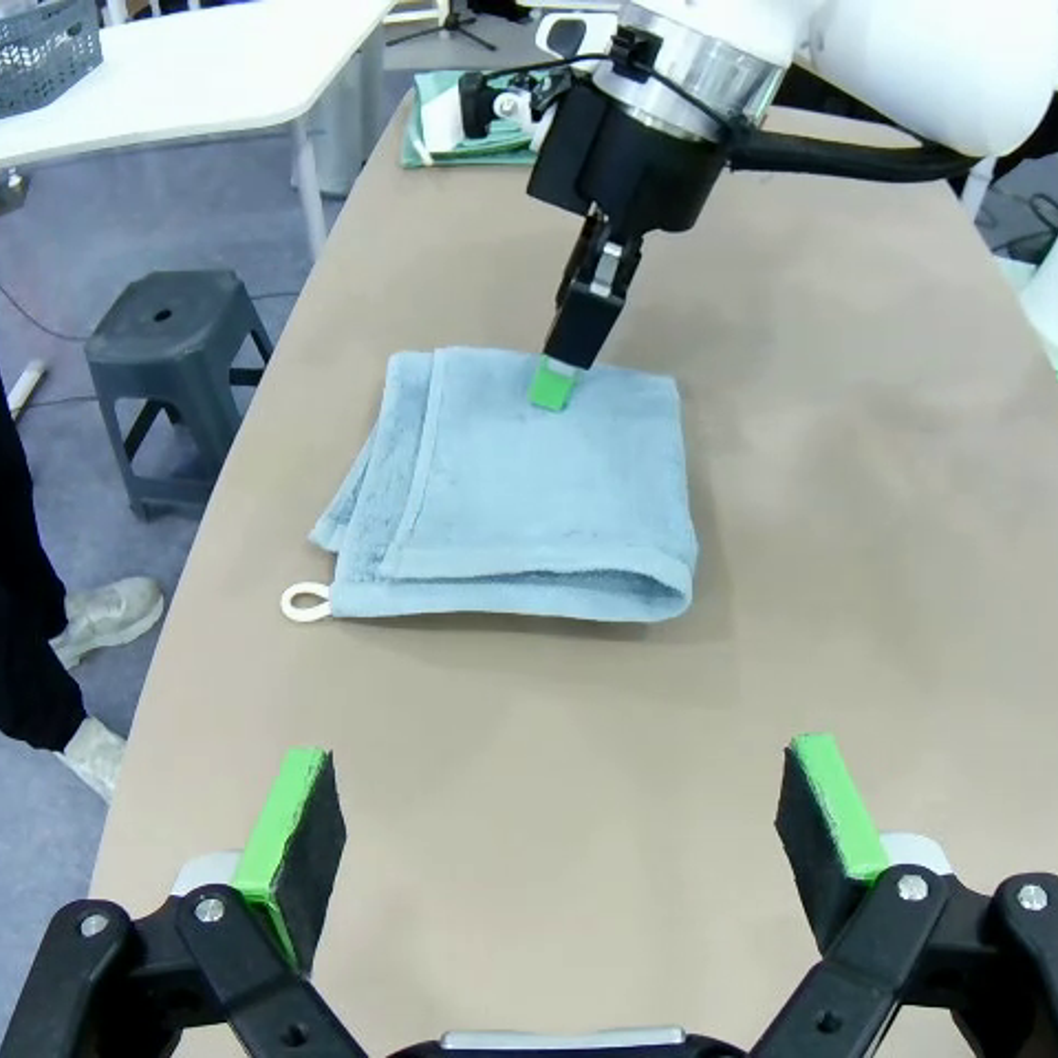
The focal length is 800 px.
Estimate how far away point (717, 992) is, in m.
0.297
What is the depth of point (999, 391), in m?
0.533
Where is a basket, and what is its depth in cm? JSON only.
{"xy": [12, 65], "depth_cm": 85.6}
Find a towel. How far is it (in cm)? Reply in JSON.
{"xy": [486, 501], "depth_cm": 44.4}
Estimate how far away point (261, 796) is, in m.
0.342
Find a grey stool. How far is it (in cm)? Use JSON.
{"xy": [168, 342], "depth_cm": 122.4}
